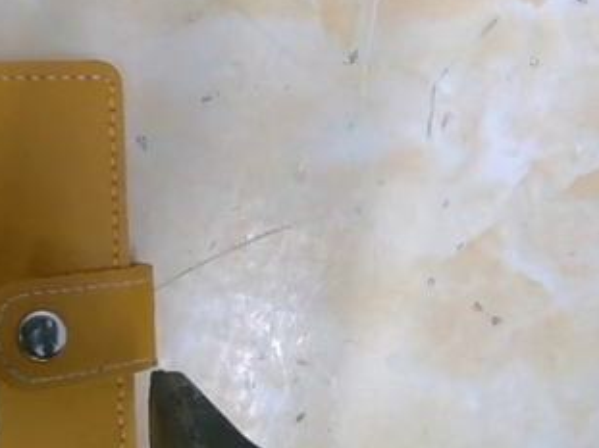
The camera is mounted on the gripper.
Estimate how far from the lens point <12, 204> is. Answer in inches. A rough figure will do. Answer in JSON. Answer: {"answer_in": 6}
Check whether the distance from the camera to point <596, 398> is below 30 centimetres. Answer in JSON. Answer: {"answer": true}
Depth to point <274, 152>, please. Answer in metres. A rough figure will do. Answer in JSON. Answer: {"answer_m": 0.19}
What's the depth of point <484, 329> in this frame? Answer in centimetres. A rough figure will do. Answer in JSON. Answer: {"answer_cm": 21}
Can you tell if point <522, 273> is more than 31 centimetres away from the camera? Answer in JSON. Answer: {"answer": false}
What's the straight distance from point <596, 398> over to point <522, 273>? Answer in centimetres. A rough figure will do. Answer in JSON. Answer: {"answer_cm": 4}
